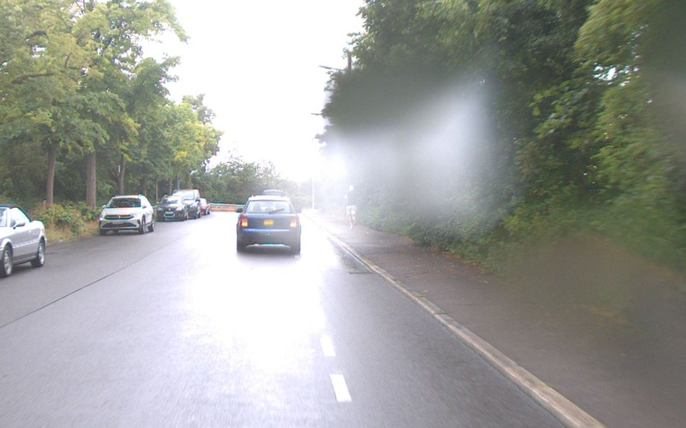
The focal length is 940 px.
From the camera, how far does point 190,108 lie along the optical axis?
2835 inches

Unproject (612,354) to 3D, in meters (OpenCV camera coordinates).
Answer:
(2.45, 1.22, 8.78)

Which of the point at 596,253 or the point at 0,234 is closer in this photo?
the point at 596,253

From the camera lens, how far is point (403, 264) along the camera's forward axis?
20.2m

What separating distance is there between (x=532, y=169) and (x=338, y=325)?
15.7 ft

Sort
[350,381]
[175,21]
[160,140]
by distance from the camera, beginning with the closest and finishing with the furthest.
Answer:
[350,381] < [175,21] < [160,140]

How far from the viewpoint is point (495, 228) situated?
16432mm

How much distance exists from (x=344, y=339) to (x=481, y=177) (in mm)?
7250

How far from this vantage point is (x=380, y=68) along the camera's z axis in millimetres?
23441

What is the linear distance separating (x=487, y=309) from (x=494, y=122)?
6.70m

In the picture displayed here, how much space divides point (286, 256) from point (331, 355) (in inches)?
572

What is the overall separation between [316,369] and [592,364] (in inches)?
94.6

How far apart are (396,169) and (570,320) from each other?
49.0ft

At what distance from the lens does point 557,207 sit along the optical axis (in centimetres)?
1494

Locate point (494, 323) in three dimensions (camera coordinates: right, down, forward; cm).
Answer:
(174, 120, 1099)

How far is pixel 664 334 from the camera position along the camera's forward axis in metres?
9.80

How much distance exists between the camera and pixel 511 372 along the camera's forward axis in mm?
8263

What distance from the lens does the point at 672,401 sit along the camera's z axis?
688 cm

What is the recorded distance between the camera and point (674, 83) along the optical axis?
8414mm

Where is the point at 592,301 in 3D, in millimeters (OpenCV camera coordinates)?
(3272, 1098, 12607)

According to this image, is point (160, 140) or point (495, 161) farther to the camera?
point (160, 140)

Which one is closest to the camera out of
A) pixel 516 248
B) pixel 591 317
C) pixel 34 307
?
pixel 591 317

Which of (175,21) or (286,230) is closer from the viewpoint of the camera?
(286,230)
